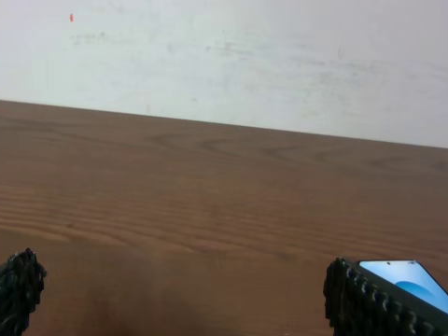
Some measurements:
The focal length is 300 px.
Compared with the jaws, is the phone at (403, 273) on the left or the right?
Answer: That's right.
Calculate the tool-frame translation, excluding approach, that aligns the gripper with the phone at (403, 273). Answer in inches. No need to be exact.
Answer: It's 9 in right and 7 in down.
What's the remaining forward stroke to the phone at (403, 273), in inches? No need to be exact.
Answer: 6 in forward.
